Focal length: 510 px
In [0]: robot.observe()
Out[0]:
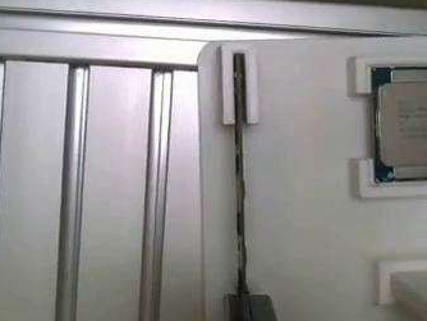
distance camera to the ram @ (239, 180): 0.227 metres
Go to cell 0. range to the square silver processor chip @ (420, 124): 0.223 metres
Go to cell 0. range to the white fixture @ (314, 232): 0.237 metres
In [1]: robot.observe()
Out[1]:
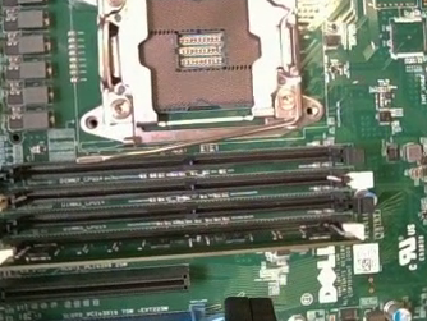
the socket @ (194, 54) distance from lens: 0.213 metres
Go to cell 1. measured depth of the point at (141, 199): 0.217 metres
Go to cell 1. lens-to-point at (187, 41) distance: 0.212 metres
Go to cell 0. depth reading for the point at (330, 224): 0.237 metres
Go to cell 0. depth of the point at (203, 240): 0.239 metres
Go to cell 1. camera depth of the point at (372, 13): 0.218 metres
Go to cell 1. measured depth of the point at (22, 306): 0.218 metres
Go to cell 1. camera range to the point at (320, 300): 0.227 metres
